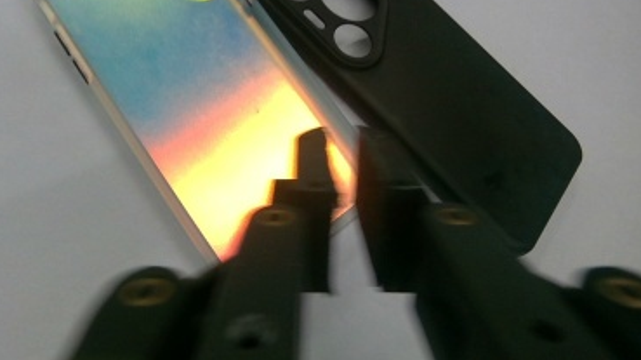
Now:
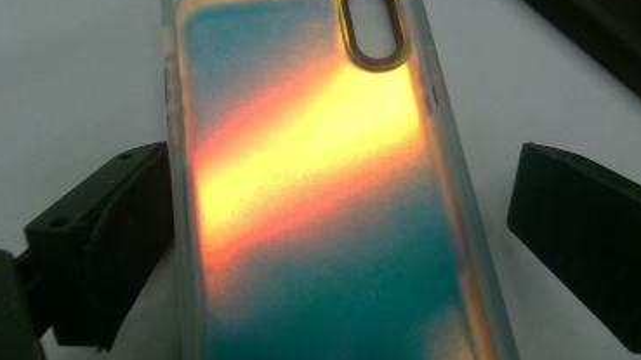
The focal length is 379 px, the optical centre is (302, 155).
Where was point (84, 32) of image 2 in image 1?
out of view
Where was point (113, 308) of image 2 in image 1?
on the gripper
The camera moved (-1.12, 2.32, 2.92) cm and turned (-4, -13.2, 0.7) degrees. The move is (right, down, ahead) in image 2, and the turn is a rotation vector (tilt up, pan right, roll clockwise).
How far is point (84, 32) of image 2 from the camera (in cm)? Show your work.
In image 1: out of view, so can't triangulate
Depth by eye ≈ 11.1 cm
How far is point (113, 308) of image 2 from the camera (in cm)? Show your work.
In image 1: it moves with the camera, so can't triangulate
Depth by eye ≈ 6.5 cm
